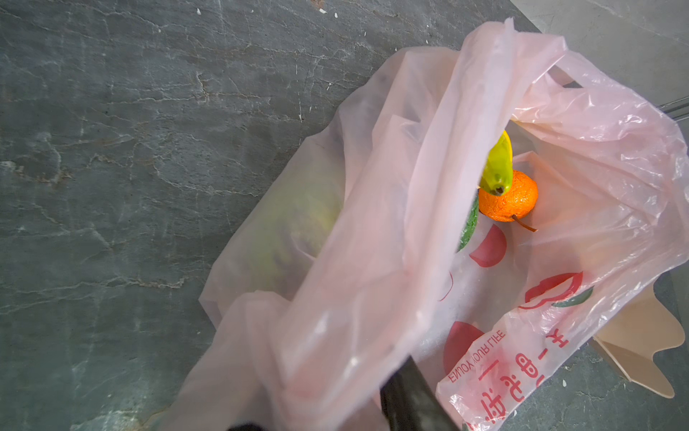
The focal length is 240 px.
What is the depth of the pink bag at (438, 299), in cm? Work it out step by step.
Actual size ≈ 24.7 cm
Edges: (301, 144), (524, 396)
Size in the image = √((524 − 301)² + (396 − 144)²) = 337 px
Distance from the camera = focal length × actual size / size in the image = 240 × 24.7 / 337 = 17.6 cm
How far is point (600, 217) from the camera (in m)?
0.20
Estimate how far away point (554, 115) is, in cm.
18.7
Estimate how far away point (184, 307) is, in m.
0.14
